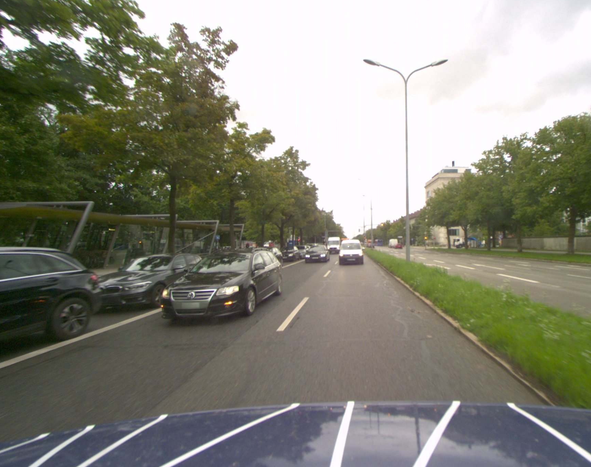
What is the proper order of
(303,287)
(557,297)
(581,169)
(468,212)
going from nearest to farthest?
1. (557,297)
2. (303,287)
3. (581,169)
4. (468,212)

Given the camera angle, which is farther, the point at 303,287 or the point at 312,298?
the point at 303,287

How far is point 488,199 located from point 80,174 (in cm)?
4538

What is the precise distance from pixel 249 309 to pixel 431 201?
165 ft

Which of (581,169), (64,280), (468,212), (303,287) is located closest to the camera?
(64,280)

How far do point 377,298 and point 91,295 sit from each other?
6.62m

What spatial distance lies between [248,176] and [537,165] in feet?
76.9

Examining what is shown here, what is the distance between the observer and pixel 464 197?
130 feet

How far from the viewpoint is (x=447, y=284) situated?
29.2 feet

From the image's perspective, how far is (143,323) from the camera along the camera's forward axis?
310 inches

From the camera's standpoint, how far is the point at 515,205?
29402 millimetres

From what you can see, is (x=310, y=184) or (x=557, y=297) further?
(x=310, y=184)

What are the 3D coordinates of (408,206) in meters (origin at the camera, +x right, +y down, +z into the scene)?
(5.61, -1.30, 14.57)

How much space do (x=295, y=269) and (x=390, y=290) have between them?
37.8 feet

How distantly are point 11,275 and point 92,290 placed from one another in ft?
4.70

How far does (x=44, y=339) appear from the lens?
5.89 meters

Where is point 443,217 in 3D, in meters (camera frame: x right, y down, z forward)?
(25.48, -2.82, 49.78)

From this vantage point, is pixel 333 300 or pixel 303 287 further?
pixel 303 287

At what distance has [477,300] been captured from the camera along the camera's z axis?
6.34 m

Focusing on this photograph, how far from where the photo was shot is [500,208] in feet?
99.8

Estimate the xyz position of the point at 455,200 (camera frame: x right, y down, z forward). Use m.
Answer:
(23.37, -4.82, 41.90)

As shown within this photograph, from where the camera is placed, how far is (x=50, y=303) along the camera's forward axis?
600cm

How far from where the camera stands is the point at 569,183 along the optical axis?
23.8 m
